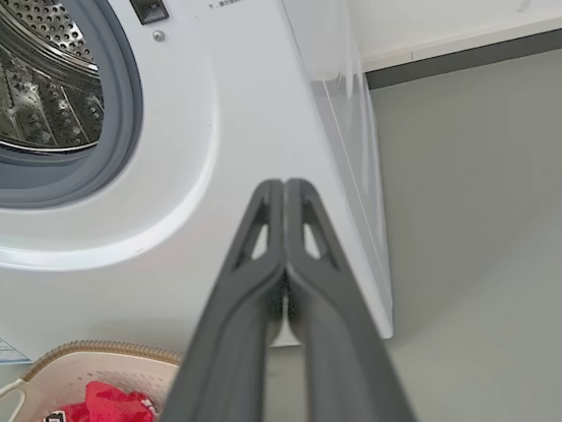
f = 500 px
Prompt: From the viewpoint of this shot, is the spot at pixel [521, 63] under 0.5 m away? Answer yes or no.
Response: no

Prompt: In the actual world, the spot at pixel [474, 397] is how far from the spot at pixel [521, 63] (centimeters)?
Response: 67.1 cm

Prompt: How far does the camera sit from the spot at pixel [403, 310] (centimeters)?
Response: 67.2 cm

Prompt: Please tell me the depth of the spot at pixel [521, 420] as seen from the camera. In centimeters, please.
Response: 53.9 cm

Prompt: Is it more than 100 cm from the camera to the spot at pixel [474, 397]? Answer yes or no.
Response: no

